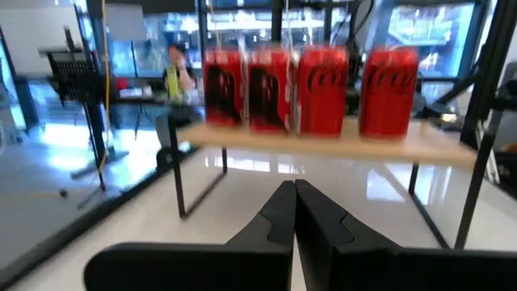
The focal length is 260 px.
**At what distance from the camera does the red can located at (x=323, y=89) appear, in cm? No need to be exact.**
34 cm

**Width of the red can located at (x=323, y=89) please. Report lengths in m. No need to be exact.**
0.06 m

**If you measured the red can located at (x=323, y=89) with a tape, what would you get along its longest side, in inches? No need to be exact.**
5 in

